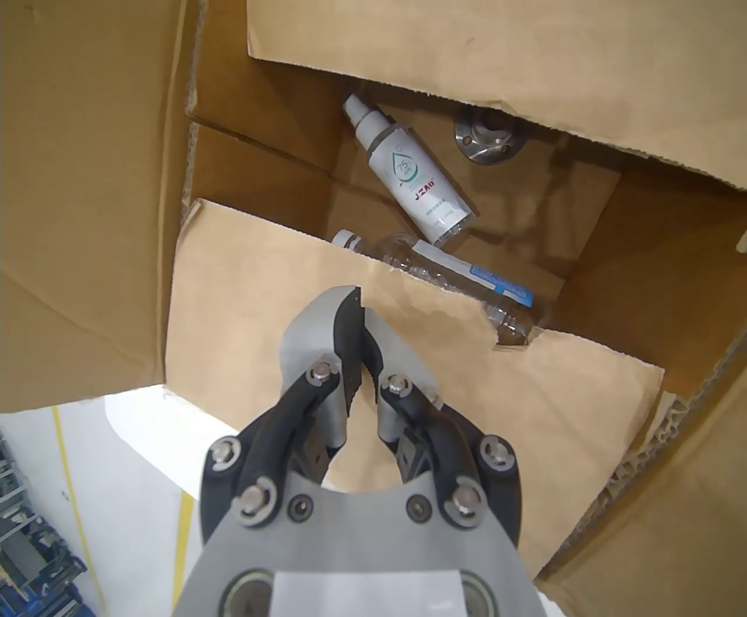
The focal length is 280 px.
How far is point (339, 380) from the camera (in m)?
0.087
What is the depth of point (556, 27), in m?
0.086
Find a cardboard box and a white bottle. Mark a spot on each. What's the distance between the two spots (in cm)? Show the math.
Cardboard box: at (628, 245), depth ≈ 15.3 cm
White bottle: at (398, 159), depth ≈ 20.4 cm
Difference across the image ≈ 14.8 cm
Depth difference = 20.4 - 15.3 = 5.1 cm
Total distance = sqrt(difference across the image^2 + depth difference^2) = sqrt(14.8^2 + 5.1^2) = 15.7 cm
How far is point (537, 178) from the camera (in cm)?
20.9
